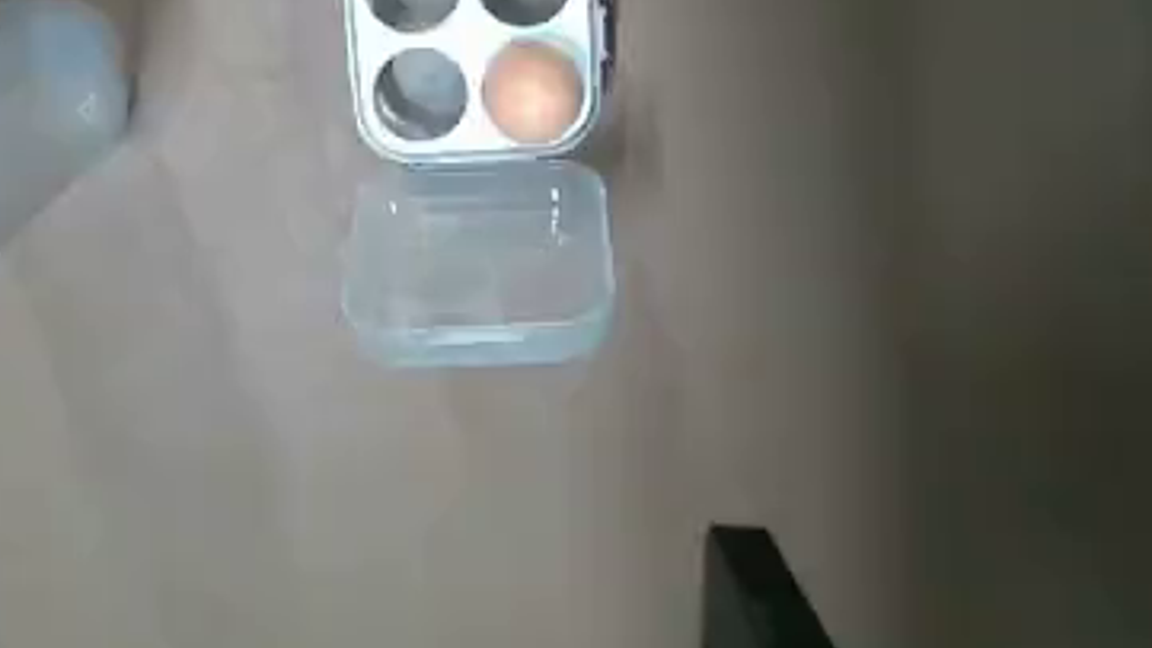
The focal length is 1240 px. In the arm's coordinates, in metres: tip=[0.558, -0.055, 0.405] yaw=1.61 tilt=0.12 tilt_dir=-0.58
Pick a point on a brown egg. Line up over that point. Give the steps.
Brown egg: at (531, 90)
Where the gripper would land: (472, 61)
Gap right in the image ≈ 0.025 m
Gap up in the image ≈ -0.010 m
Image right, in the arm's axes = (cos(yaw), sin(yaw)) = (cos(1.61), sin(1.61)) = (-0.039, 0.999)
Image up, in the arm's axes = (-sin(yaw), cos(yaw)) = (-0.999, -0.039)
Move = gap right × image right + gap up × image up = 0.025 × (-0.039, 0.999) + (-0.010) × (-0.999, -0.039) = (0.009, 0.025) m
Goal = tip + move = (0.558, -0.055) + (0.009, 0.025) = (0.567, -0.030) m
Distance to move = √(0.009² + 0.025²) = 0.027 m
Lined up to begin with (within 0.02 m)? 0.027 ≥ 0.02, so no
